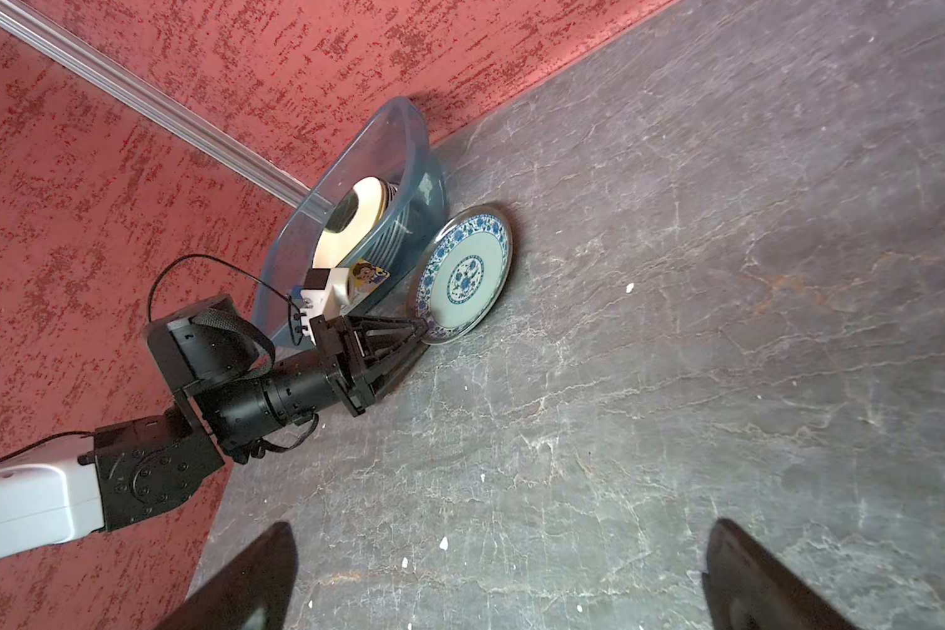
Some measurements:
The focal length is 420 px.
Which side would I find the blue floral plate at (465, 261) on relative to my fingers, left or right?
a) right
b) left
b)
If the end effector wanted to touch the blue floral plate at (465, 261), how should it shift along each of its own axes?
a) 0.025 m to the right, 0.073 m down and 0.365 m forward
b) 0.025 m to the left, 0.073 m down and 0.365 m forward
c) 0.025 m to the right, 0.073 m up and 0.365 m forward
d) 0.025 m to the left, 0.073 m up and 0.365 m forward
b)
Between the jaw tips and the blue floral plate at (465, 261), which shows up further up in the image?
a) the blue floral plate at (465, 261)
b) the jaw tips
a)
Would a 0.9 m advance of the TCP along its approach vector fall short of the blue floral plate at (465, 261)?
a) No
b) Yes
a)
